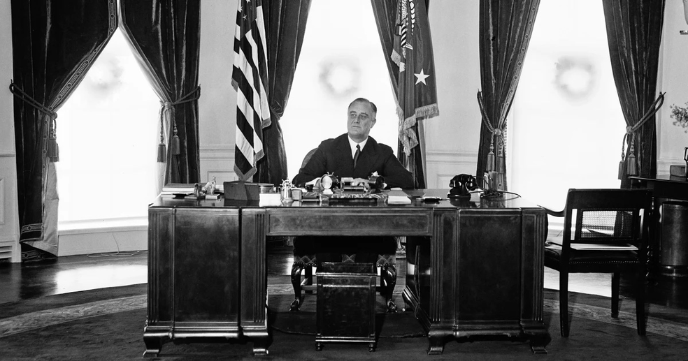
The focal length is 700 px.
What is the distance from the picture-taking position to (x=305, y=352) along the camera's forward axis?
3.78m

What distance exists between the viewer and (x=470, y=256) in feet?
12.5

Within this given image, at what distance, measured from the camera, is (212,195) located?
4.16m

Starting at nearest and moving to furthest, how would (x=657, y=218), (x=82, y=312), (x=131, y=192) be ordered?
(x=82, y=312), (x=657, y=218), (x=131, y=192)

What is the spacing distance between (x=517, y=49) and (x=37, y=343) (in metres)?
5.04

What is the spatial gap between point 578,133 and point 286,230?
14.4ft

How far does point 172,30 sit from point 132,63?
0.53 metres

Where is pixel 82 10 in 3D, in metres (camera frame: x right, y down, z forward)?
(-2.39, -1.56, 6.35)

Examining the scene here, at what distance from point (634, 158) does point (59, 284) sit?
16.5ft

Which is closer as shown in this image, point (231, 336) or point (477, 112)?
point (231, 336)

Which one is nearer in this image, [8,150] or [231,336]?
[231,336]

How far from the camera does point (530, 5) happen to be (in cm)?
678

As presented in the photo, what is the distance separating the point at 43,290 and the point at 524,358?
11.5 feet

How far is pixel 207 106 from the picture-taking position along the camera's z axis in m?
7.05

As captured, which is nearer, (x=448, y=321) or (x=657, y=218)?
(x=448, y=321)

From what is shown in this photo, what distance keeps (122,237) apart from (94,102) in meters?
1.33

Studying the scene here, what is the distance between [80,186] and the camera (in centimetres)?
674

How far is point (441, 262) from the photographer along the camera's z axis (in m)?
3.82

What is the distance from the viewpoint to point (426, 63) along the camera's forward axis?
6.70 meters

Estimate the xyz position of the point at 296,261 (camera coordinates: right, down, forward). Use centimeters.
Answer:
(-33, 55, 473)

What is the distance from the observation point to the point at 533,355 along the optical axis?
377 cm

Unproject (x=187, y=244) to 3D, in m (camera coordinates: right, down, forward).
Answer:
(-0.84, 0.34, 3.72)

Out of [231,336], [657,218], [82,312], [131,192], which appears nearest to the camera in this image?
[231,336]
